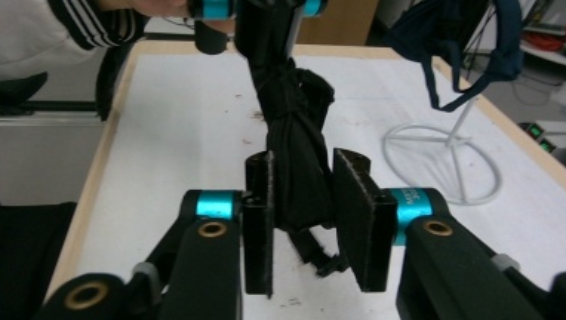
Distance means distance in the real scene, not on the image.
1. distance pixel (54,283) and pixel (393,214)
25.9 cm
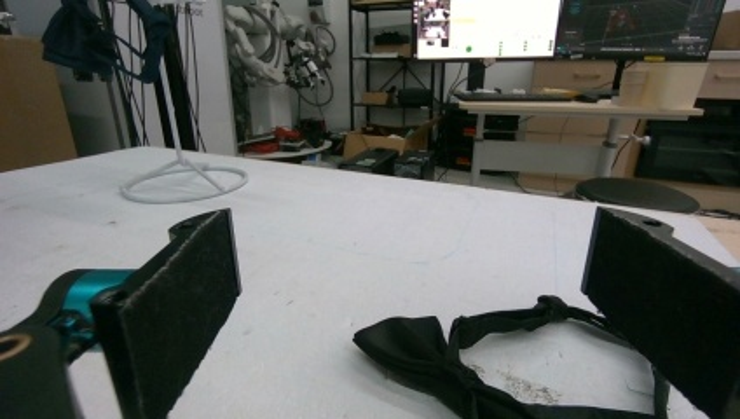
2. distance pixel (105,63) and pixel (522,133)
244.5 cm
